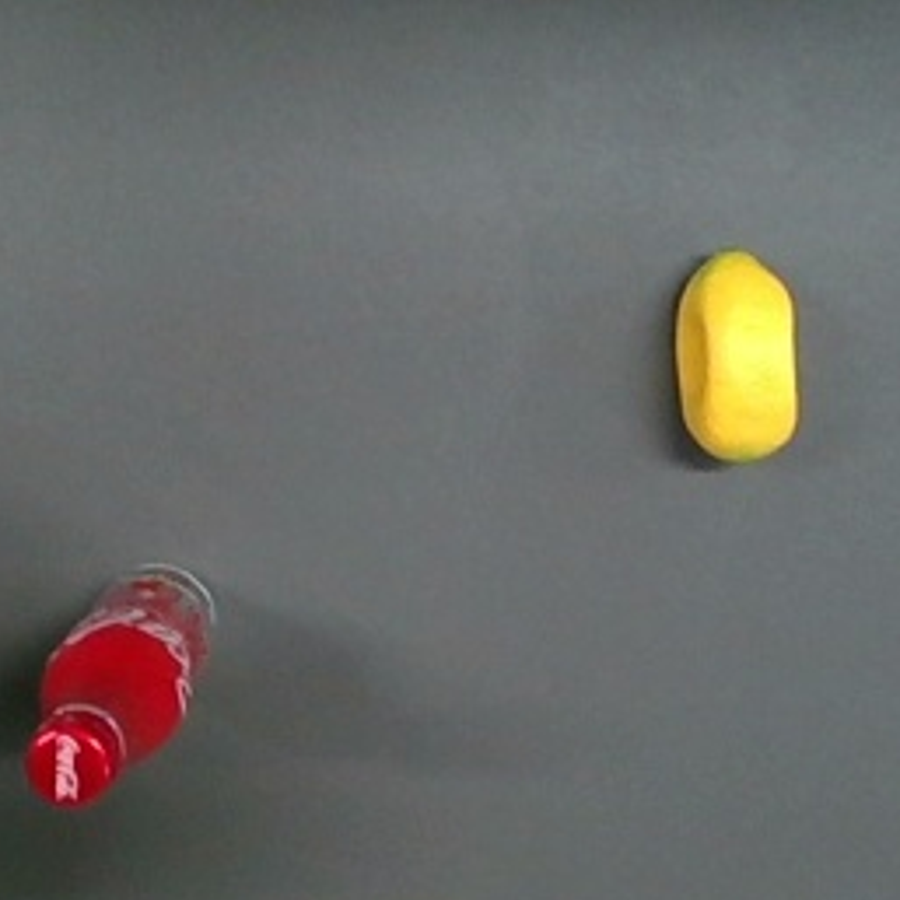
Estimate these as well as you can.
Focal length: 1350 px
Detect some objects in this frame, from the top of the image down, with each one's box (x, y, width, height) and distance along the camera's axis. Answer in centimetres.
- yellow sponge: [676, 252, 122, 210]; 53.9 cm
- red soda bottle: [25, 564, 189, 245]; 46.0 cm

